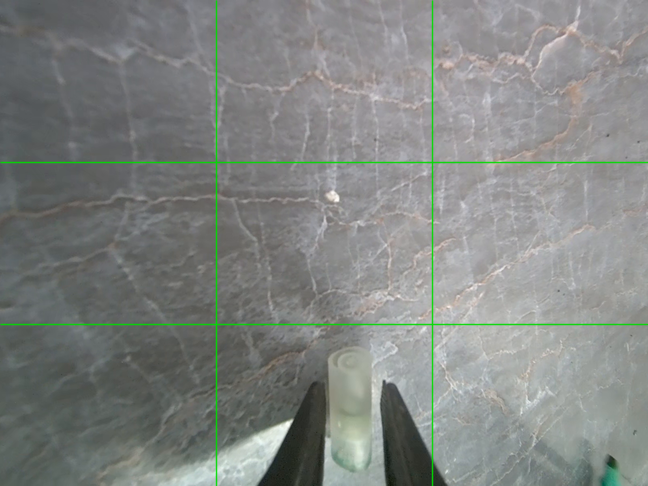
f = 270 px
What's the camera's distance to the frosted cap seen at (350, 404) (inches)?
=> It's roughly 4 inches from the lens.
